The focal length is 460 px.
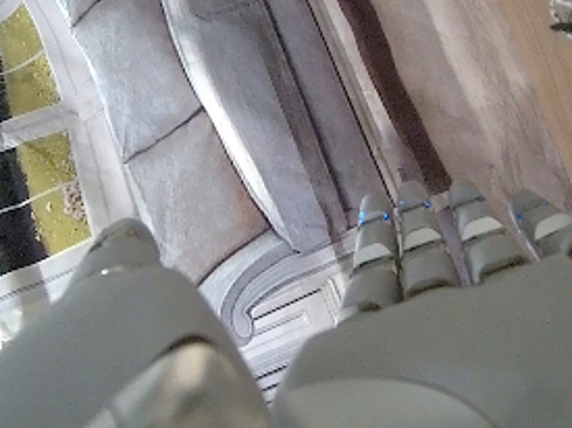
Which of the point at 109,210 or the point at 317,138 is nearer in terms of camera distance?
the point at 317,138

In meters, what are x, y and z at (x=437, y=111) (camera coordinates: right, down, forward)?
(0.176, -0.109, 0.507)

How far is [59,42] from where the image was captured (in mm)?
684

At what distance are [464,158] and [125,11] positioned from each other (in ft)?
1.506

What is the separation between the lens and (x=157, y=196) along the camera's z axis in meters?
0.626

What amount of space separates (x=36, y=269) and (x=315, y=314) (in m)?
0.376

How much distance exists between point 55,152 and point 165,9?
234 mm

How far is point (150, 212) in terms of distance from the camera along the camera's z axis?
24.81 inches

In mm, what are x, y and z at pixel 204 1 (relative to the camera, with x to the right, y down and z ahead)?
(-99, -247, 581)

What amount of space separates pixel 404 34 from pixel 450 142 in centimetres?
13.2

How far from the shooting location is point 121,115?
64.6cm

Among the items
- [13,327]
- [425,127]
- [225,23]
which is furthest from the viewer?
[13,327]

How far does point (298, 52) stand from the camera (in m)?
0.546

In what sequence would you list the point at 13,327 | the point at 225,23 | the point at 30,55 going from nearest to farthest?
the point at 225,23 < the point at 13,327 < the point at 30,55

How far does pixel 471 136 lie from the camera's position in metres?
0.496

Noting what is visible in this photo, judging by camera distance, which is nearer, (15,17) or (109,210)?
(109,210)

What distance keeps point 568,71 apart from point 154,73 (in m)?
0.478

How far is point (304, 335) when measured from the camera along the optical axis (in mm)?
531

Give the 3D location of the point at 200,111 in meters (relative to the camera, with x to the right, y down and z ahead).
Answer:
(-0.102, -0.119, 0.585)

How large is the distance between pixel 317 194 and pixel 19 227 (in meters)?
0.402

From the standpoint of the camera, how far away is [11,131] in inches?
26.59

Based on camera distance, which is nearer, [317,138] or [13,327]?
[317,138]

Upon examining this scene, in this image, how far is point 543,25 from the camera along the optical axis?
38.8 centimetres
